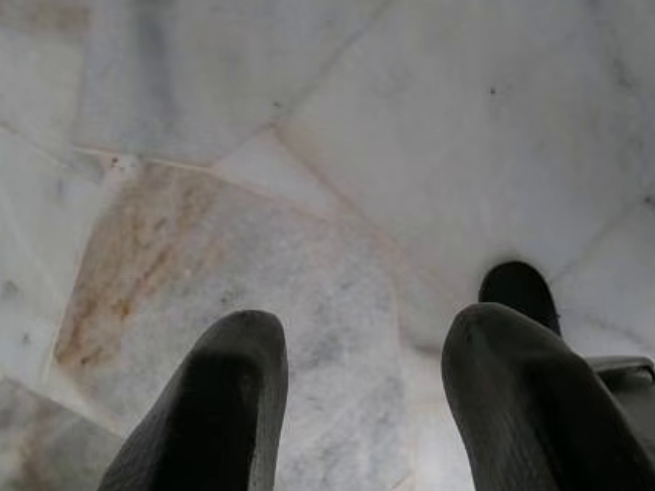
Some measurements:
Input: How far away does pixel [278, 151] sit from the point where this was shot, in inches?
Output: Measured from the camera, pixel [278, 151] is 26.9 in away.
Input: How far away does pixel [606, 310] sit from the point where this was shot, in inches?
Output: Measured from the camera, pixel [606, 310] is 24.7 in away.
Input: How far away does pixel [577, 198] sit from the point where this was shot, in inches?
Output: Measured from the camera, pixel [577, 198] is 24.8 in away.
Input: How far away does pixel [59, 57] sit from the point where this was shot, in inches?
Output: Measured from the camera, pixel [59, 57] is 29.0 in away.
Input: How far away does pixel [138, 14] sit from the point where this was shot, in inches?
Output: Measured from the camera, pixel [138, 14] is 28.2 in away.
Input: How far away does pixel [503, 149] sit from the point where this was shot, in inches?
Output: Measured from the camera, pixel [503, 149] is 25.3 in away.
